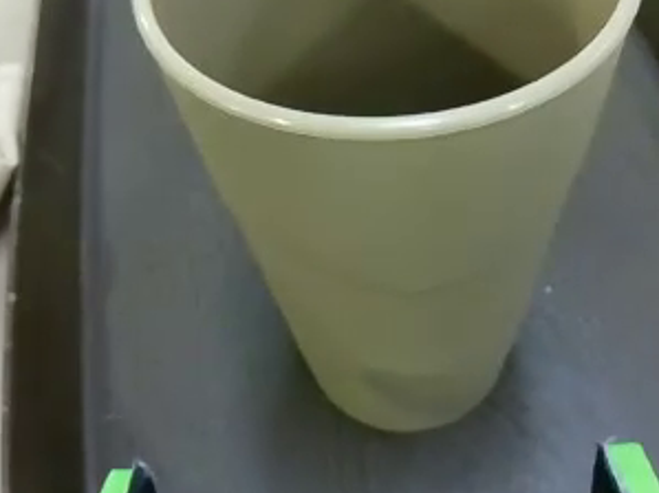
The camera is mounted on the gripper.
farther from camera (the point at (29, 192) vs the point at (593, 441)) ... the point at (29, 192)
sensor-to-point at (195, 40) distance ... 5.9 inches
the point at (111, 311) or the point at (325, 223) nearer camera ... the point at (325, 223)
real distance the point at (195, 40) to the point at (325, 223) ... 1.9 inches
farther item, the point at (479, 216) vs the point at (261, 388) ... the point at (261, 388)
